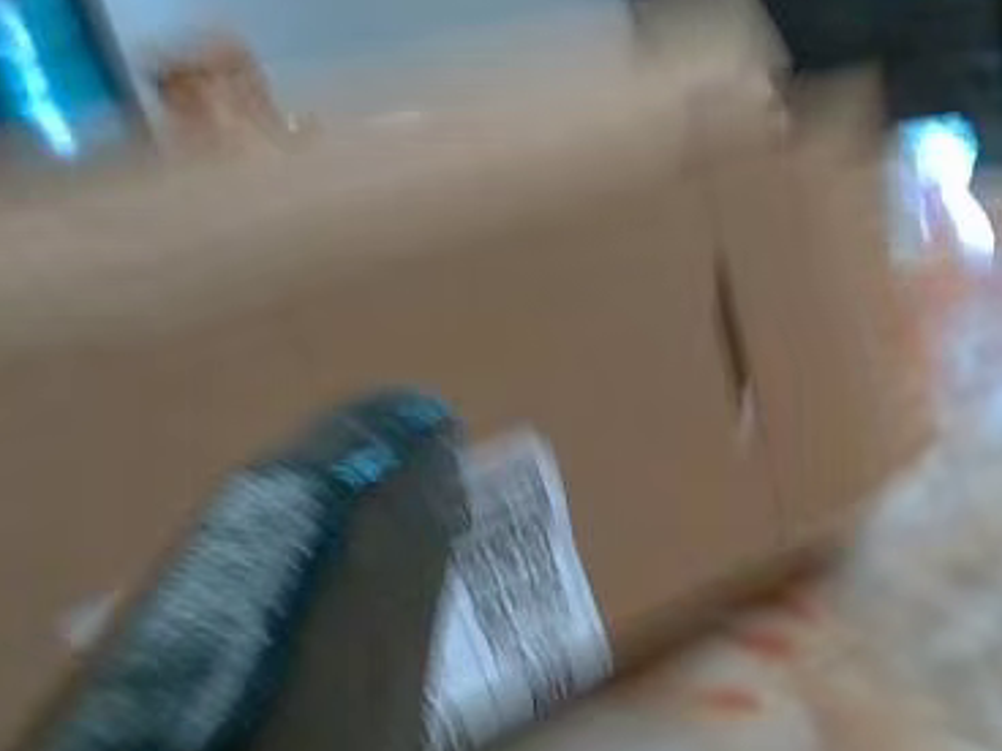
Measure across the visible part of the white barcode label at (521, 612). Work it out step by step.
Real size ≈ 6.9 cm
Edge pixels: (518, 725), (526, 431)
Size in pixels = √((526 - 518)² + (725 - 431)²) = 294 px
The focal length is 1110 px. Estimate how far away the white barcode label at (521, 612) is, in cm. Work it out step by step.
Distance = focal length × real size / size in pixels = 1110 × 6.9 / 294 = 26.1 cm
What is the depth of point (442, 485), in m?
0.092
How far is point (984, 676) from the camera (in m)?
0.243
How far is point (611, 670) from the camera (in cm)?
26.5
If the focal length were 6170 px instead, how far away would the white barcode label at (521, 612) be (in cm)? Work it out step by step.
Distance = focal length × real size / size in pixels = 6170 × 6.9 / 294 = 144.8 cm
